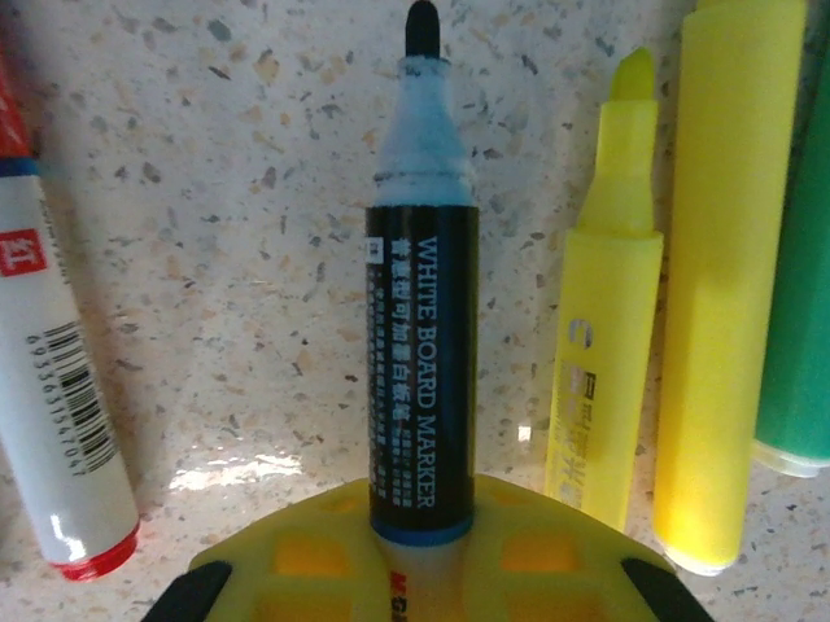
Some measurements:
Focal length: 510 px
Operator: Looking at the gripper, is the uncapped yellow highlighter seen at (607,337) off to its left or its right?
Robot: Right, judging by the image.
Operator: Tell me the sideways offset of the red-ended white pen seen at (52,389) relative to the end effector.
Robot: 5.9 cm to the left to line up with the red-ended white pen seen at (52,389).
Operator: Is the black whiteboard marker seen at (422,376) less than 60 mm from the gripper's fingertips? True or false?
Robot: True
